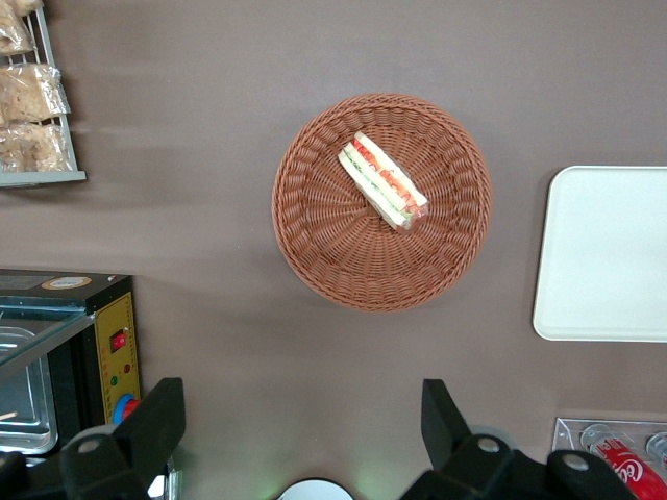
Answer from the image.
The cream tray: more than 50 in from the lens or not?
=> No.
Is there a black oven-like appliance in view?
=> Yes.
